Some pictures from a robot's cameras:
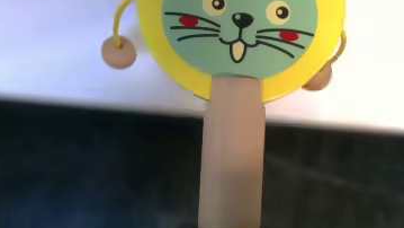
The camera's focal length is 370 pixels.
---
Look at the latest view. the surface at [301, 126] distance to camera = 26.0 cm
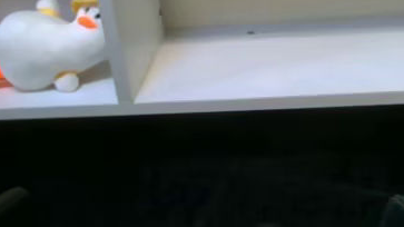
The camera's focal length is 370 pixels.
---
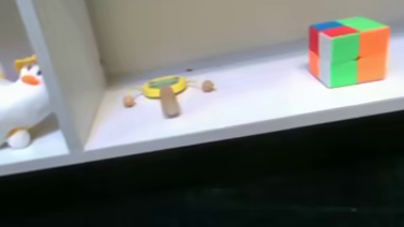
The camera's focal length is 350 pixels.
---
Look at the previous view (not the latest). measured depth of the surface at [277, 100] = 30.8 cm
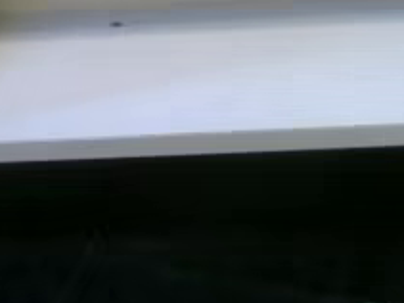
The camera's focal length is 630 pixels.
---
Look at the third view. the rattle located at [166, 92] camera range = 37.2 cm
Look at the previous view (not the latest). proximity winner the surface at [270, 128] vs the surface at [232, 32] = the surface at [270, 128]
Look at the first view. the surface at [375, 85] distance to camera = 17.2 cm
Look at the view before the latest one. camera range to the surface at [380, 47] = 33.4 cm
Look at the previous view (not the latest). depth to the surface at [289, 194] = 35.5 cm
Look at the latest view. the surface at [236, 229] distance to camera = 39.7 cm
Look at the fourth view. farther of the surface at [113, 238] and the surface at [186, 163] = the surface at [186, 163]
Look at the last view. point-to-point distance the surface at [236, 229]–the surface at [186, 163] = 7.4 cm
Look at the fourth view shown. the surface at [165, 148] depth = 31.7 cm
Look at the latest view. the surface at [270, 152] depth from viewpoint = 32.8 cm
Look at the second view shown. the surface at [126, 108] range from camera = 32.3 cm
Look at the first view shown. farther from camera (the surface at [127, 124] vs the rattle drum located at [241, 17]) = the surface at [127, 124]
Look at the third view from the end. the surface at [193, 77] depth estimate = 35.3 cm
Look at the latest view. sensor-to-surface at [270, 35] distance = 43.1 cm
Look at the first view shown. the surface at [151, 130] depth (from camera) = 24.3 cm
